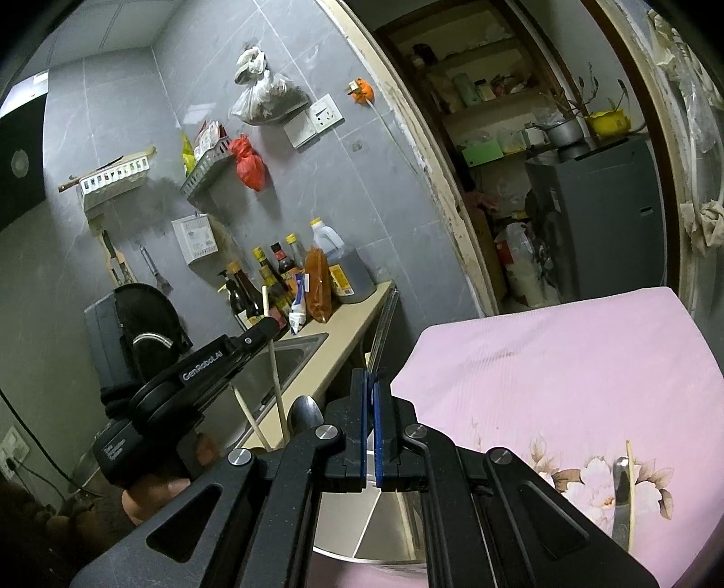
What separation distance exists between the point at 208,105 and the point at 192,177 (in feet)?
0.936

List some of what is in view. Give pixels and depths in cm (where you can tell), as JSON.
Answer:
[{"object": "knife", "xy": [621, 498]}, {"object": "pink cloth", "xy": [566, 362], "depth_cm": 26.7}, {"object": "holder", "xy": [385, 529], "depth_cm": 13.4}, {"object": "fork handle", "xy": [383, 334]}]

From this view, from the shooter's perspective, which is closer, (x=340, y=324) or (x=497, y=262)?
(x=340, y=324)

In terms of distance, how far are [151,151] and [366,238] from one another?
78.0 centimetres

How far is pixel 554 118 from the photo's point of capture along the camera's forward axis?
1.119 metres

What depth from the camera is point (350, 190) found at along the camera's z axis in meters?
0.696

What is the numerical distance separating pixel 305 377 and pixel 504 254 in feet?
4.415

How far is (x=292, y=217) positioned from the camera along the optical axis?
812 mm

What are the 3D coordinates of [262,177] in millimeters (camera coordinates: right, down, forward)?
(-301, -379, 726)

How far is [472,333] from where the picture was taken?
412mm

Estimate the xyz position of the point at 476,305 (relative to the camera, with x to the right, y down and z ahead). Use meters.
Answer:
(0.312, 0.002, 0.731)

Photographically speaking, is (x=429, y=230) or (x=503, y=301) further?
(x=503, y=301)

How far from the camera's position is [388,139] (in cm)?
58.7

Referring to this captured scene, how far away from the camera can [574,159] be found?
65.7 cm

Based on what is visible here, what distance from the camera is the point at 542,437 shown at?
0.695ft

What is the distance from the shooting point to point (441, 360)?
0.394m

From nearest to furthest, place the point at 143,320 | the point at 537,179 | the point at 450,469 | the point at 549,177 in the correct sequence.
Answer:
the point at 450,469 < the point at 143,320 < the point at 549,177 < the point at 537,179

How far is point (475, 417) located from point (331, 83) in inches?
30.24
